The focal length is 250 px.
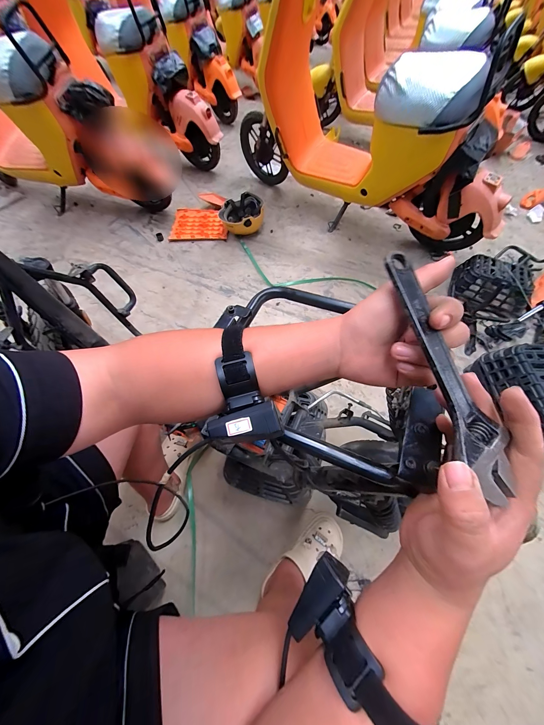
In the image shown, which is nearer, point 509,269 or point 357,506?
point 357,506

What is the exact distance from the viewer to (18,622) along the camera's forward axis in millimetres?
197

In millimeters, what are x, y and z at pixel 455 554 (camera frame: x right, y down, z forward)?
(117, 122, 162)

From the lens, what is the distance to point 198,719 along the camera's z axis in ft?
0.776

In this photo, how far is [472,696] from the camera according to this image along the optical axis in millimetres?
585

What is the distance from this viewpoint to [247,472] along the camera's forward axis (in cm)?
64.3

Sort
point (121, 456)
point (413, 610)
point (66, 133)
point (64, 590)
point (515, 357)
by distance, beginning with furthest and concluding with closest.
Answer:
point (66, 133) → point (515, 357) → point (121, 456) → point (64, 590) → point (413, 610)

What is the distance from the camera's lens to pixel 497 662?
2.013 feet

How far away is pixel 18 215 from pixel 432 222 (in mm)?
2224

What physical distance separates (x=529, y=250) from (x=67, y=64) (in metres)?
2.293

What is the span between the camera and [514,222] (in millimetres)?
1573

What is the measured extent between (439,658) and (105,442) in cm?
47.8

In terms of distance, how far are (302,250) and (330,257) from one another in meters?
0.165

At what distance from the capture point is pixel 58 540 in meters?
0.253

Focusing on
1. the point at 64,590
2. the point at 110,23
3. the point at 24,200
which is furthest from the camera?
the point at 24,200

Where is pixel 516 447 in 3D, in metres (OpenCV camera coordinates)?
(0.170, 0.059, 0.177)

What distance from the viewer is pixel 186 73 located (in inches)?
55.11

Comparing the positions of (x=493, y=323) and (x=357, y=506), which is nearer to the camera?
(x=357, y=506)

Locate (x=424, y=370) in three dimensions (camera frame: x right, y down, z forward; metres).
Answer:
(0.133, 0.007, 0.222)

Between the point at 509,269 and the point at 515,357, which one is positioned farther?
the point at 509,269

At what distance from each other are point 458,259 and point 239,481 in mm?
1581

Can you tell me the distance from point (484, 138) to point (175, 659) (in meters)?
1.655

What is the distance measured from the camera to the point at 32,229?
1.387 meters
